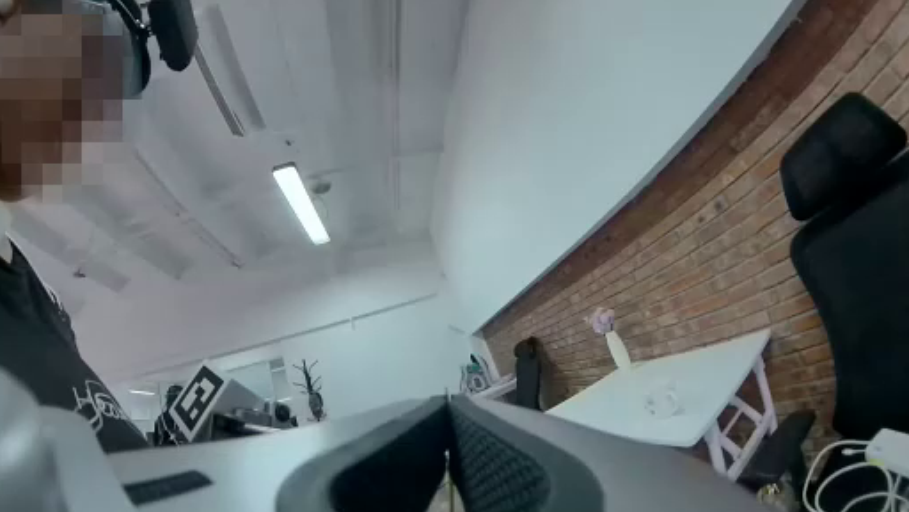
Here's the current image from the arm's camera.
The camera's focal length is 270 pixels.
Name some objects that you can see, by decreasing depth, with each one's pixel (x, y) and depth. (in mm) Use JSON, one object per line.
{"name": "black office chair", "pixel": [528, 363], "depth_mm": 2111}
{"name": "pink flower", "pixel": [602, 320], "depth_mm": 1197}

